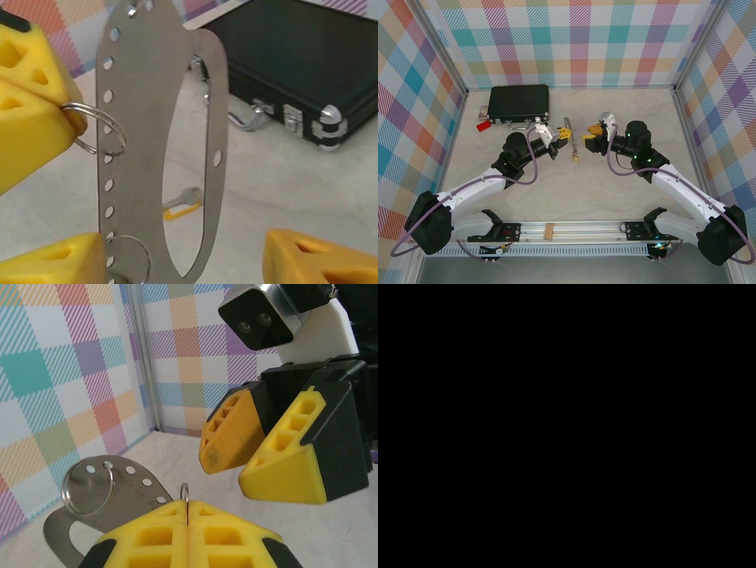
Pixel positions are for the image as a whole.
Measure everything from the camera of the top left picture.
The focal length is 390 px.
I need to line up with the loose key at [187, 197]. How far sideways in centimeters? Use signs: + is left.

-1.0

Along the approach direction, how far must the gripper still advance to reach the loose key at [187, 197] in centimeters?

29.0

